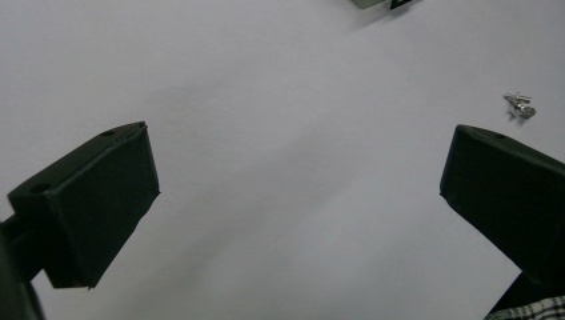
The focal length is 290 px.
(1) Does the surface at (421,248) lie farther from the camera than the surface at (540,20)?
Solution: no
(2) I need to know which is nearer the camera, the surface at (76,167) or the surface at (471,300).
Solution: the surface at (76,167)
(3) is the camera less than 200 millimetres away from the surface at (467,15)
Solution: no
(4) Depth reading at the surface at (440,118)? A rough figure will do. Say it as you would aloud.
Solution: two hundred eleven millimetres
